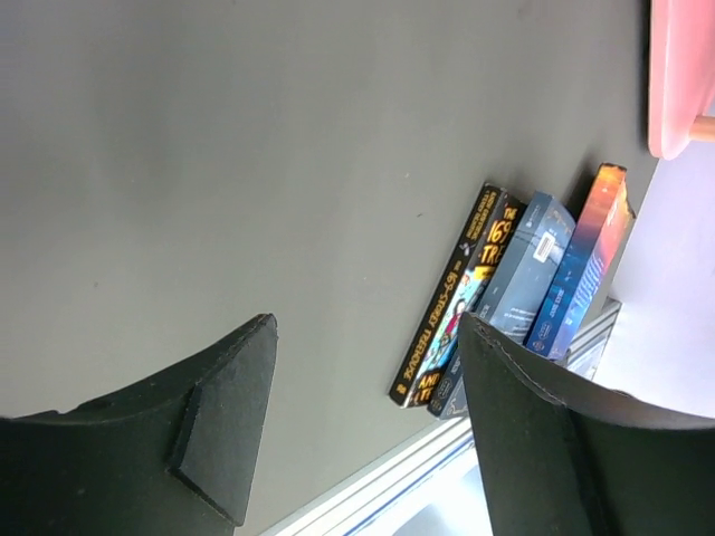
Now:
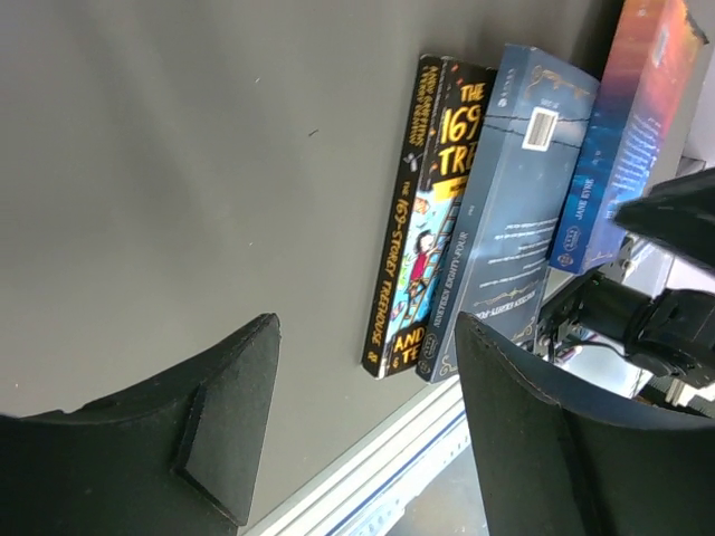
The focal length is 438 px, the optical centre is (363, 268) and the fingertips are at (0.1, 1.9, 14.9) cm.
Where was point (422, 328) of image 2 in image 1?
[439, 374]
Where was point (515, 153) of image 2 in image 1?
[529, 259]
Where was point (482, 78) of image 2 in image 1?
[516, 206]
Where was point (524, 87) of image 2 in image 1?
[544, 218]
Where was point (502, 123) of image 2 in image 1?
[526, 237]
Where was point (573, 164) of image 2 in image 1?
[552, 277]
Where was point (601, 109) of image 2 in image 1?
[574, 244]
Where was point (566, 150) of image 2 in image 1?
[552, 265]
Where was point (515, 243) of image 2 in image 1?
[513, 323]
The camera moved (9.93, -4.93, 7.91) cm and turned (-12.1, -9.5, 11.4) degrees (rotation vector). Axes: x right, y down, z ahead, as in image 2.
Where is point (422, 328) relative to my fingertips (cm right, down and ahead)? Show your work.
In image 1: (439, 374)
Lens distortion: small
Without the rotation = (439, 374) rotated by (12.1, 9.5, -11.4) degrees = (525, 258)
Parallax in x = 525 - 422 = 103 px
Pixels from centre = 525 - 363 = 162 px
Depth = (focal length × move right - pixels from centre × move ahead) / parallax = (438 × 9.93 - 162 × 7.91) / 103 = (4349.34 - 1281.42) / 103 = 3067.92 / 103 = 29.8 cm
Right of the camera = (x - centre x) × depth / focal length = (422 - 363) × 29.8 / 438 = 4.0 cm
Down from the camera = (y - centre y) × depth / focal length = (328 - 268) × 29.8 / 438 = 4.1 cm
From the fingertips = (right, down, depth) - fingertips = (4.0, 4.1, 29.8) - (0.1, 1.9, 14.9) = (3.9, 2.2, 14.9) cm
If I closed now, would that point be between the fingertips? no
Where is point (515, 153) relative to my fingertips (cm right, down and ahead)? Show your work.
In image 1: (529, 259)
Lens distortion: small
Without the rotation = (529, 259) rotated by (12.1, 9.5, -11.4) degrees = (611, 115)
Parallax in x = 611 - 515 = 96 px
Pixels from centre = 611 - 363 = 248 px
Depth = (focal length × move right - pixels from centre × move ahead) / parallax = (438 × 9.93 - 248 × 7.91) / 96 = (4349.34 - 1961.68) / 96 = 2387.66 / 96 = 24.9 cm
Right of the camera = (x - centre x) × depth / focal length = (515 - 363) × 24.9 / 438 = 8.6 cm
Down from the camera = (y - centre y) × depth / focal length = (153 - 268) × 24.9 / 438 = -6.5 cm
From the fingertips = (right, down, depth) - fingertips = (8.6, -6.5, 24.9) - (0.1, 1.9, 14.9) = (8.5, -8.4, 10.0) cm
If I closed now, would that point be between the fingertips? no
